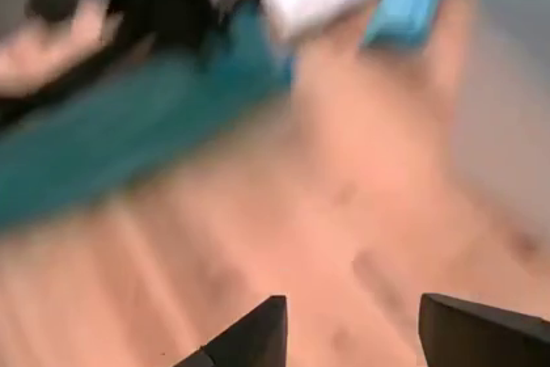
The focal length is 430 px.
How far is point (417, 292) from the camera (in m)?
0.393
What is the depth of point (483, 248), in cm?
39.8
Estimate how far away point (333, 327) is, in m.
0.394
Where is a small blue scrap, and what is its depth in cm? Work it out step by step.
Position in the image: (400, 25)
Edge pixels: (369, 23), (432, 23)
Span in the image = 432 - 369 = 63 px
Real span ≈ 6.8 cm
Distance = focal length * real span / span in the image = 430 * 6.8 / 63 = 46.4 cm
